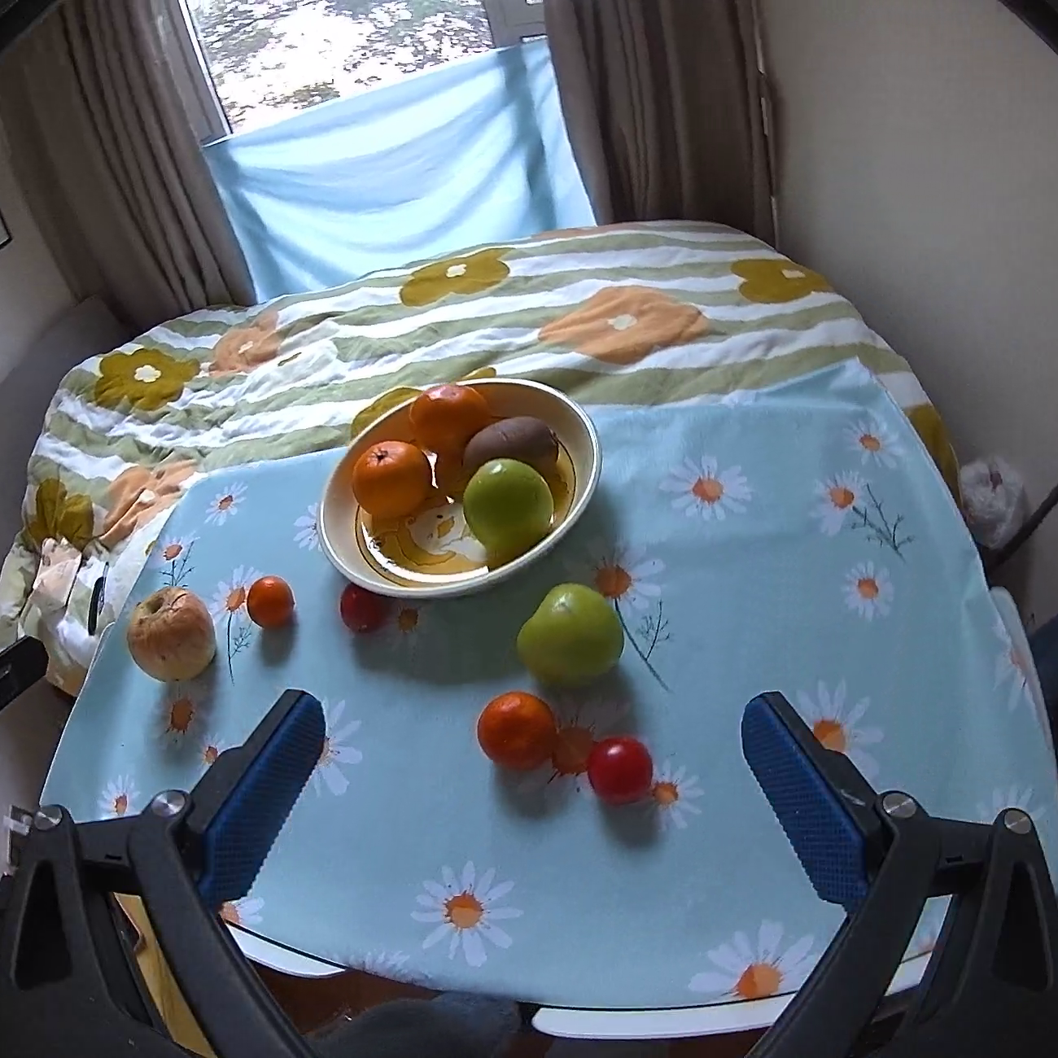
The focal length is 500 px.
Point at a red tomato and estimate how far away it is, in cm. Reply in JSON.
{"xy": [619, 766], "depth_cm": 20.9}
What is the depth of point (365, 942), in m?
0.190
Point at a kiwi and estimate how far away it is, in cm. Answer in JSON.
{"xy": [525, 439], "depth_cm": 32.4}
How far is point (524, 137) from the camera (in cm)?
109.8
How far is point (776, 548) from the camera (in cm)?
28.6
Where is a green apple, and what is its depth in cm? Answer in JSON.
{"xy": [570, 640], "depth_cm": 23.0}
